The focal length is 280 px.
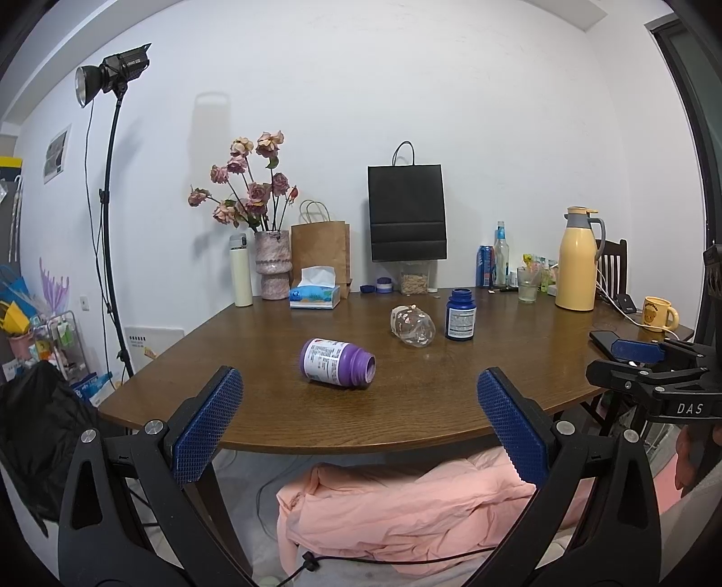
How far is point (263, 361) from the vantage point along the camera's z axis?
47.6 cm

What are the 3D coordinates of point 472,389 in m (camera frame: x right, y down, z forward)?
(0.165, 0.147, 0.360)

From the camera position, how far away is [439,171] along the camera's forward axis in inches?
33.77

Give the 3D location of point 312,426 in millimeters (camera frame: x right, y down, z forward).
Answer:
(-56, 165, 301)

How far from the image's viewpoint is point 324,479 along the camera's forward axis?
0.357m

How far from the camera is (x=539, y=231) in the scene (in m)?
1.046

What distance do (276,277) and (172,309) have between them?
0.583 m

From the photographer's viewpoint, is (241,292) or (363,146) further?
(363,146)

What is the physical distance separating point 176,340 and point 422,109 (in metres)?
1.475

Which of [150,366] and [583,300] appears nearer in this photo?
[150,366]

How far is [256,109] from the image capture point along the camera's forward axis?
2.967 feet

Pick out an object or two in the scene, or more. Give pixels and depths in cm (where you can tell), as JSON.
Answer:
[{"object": "clear glass cup", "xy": [413, 325]}, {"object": "purple open-mouthed container", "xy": [337, 362], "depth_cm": 36.8}]

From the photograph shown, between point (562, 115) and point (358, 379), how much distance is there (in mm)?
1559

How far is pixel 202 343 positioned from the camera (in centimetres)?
54.3

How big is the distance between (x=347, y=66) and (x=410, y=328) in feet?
3.484

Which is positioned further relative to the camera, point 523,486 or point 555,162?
point 555,162

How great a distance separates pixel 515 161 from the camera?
98.1 cm

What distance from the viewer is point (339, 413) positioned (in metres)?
0.327
